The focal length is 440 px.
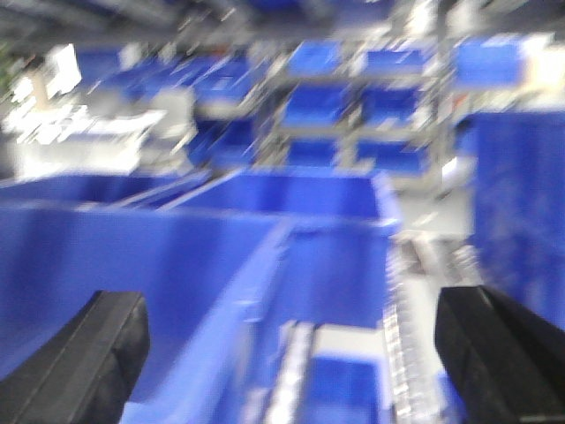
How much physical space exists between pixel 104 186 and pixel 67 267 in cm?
47.9

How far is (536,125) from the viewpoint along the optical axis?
562mm

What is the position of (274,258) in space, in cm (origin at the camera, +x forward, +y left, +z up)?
(37.7, 0.7, -5.2)

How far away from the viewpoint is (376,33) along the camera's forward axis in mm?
877

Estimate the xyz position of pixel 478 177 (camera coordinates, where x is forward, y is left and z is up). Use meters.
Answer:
(0.835, -0.373, 0.038)

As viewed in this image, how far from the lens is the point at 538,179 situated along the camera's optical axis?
0.555 metres

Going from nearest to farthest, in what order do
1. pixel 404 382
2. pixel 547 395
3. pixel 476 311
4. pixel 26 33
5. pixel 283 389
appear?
1. pixel 547 395
2. pixel 476 311
3. pixel 283 389
4. pixel 404 382
5. pixel 26 33

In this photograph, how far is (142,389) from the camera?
0.457 m

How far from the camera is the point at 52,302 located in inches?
22.15

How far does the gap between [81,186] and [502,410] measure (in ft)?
3.409

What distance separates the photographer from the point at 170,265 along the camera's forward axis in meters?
0.535

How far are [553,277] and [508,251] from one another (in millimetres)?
178

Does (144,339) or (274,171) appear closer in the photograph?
(144,339)

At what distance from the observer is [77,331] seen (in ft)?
0.334

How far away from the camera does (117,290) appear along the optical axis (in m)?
0.529

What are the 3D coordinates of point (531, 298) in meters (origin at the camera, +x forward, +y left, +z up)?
(0.564, -0.319, -0.129)

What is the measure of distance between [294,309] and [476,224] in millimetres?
442

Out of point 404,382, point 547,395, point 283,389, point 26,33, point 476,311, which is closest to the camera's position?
point 547,395

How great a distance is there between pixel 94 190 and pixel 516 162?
2.785 ft

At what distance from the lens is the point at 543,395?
0.079m

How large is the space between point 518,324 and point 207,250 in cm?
45.1

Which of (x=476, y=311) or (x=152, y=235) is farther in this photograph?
(x=152, y=235)

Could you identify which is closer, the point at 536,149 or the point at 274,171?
the point at 536,149
